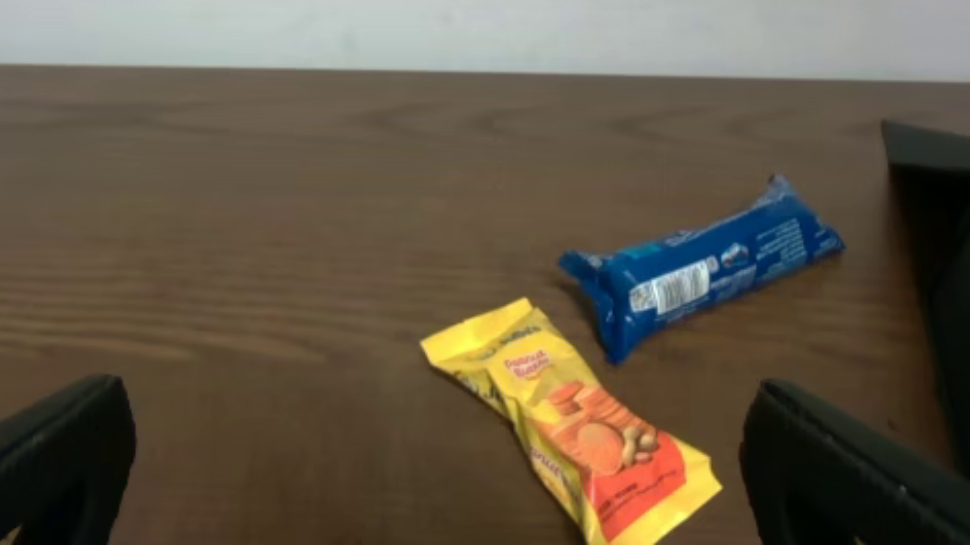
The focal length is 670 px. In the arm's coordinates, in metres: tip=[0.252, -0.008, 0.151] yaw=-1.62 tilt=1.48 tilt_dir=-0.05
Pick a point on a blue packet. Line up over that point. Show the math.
Blue packet: pixel (689, 270)
Spot straight below the gripper: below the image
Offset right in the image ~ 0.131 m
Offset up in the image ~ 0.192 m
Image right, in the arm's axes = (cos(yaw), sin(yaw)) = (cos(-1.62), sin(-1.62)) = (-0.049, -0.999)
Image up, in the arm's axes = (-sin(yaw), cos(yaw)) = (0.999, -0.049)
Move = offset right * image right + offset up * image up = 0.131 * (-0.049, -0.999) + 0.192 * (0.999, -0.049) = (0.185, -0.140) m
New position = tip + move = (0.252, -0.008) + (0.185, -0.140) = (0.437, -0.148) m
Distance to move = sqrt(0.185**2 + (-0.140)**2) = 0.232 m
Lined up before the move (within 0.02 m)? 0.232 >= 0.02, so no
